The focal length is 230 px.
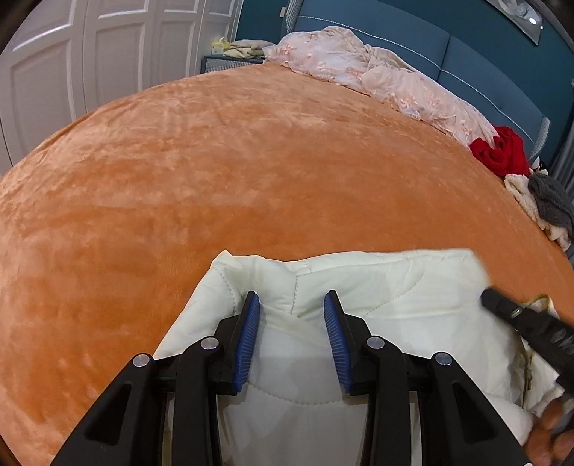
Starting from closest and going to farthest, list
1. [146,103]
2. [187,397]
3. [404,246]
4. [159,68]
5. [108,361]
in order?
[187,397] < [108,361] < [404,246] < [146,103] < [159,68]

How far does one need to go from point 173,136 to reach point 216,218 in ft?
0.472

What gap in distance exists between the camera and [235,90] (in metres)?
0.405

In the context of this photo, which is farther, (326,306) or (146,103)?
(146,103)

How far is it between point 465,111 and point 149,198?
3.957ft

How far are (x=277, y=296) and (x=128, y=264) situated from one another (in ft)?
0.295

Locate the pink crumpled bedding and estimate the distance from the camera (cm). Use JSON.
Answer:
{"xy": [383, 76], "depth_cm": 73.2}

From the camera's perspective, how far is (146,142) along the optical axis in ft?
0.673

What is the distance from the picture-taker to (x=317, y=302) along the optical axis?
0.124m

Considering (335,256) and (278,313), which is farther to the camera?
(335,256)

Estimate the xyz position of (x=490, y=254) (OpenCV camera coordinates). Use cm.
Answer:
(26.0, 2.4, 21.3)

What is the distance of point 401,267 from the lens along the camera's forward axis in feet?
0.479

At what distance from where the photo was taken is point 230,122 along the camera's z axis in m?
0.273

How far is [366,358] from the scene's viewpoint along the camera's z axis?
0.227ft

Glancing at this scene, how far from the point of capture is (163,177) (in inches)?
6.72

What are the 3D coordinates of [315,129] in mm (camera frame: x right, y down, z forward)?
(42, -151, 316)

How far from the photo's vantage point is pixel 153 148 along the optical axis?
0.651 feet

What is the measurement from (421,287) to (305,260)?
8.6 centimetres

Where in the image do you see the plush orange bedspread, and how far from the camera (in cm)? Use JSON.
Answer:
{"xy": [252, 170], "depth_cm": 20.4}
